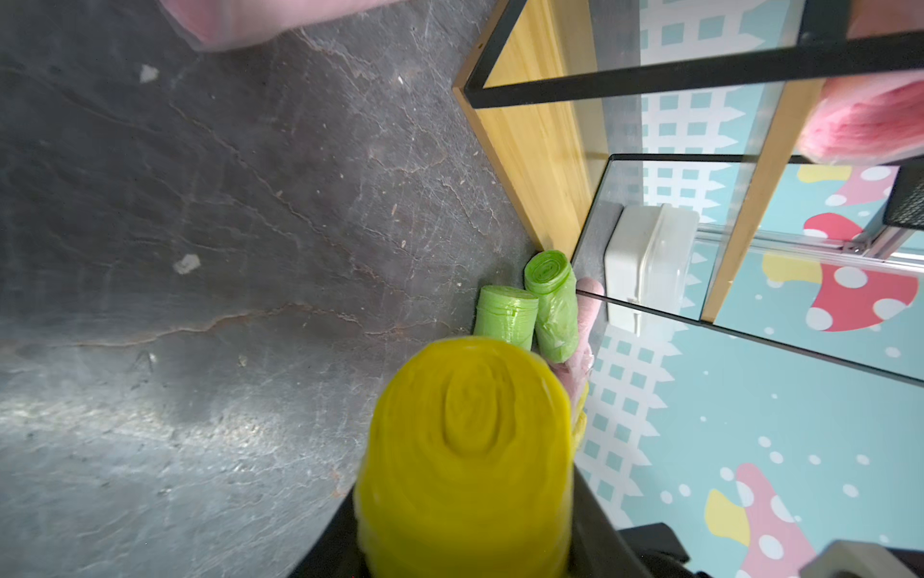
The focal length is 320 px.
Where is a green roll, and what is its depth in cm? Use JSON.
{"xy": [550, 275], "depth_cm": 33.9}
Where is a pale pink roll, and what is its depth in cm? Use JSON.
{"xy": [223, 25], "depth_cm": 9.3}
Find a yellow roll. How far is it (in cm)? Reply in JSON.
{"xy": [463, 484], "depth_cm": 6.4}
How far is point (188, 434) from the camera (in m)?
0.133
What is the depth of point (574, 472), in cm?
7.6
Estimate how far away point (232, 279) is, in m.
0.134
